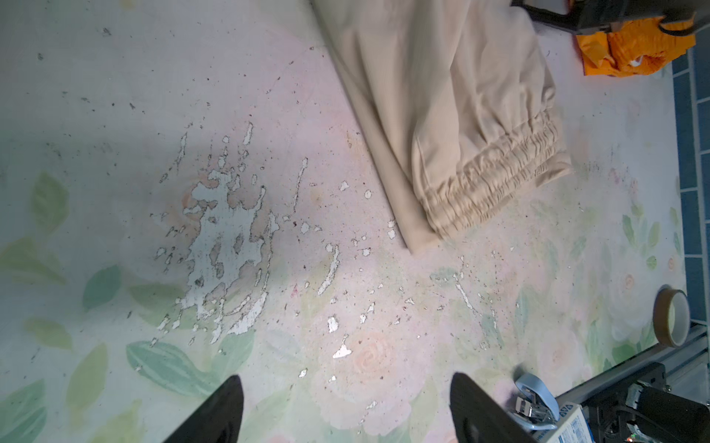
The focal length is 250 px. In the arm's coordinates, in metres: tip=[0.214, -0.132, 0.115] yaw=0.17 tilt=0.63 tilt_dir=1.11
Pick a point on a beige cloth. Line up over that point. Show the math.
Beige cloth: pixel (442, 68)
Where the gripper would land: (289, 315)
Error right in the image: about 0.108 m
Error up in the image: about 0.178 m
Image right, in the arm's axes = (cos(yaw), sin(yaw)) = (cos(0.17), sin(0.17)) = (0.986, 0.169)
Image up, in the arm's axes = (-sin(yaw), cos(yaw)) = (-0.169, 0.986)
Move = error right * image right + error up * image up = 0.108 * (0.986, 0.169) + 0.178 * (-0.169, 0.986) = (0.076, 0.194) m
New position = tip + move = (0.214, -0.132) + (0.076, 0.194) = (0.290, 0.062) m
Length of the move = sqrt(0.076^2 + 0.194^2) = 0.208 m
Lined up to begin with (within 0.02 m)? 0.208 >= 0.02, so no
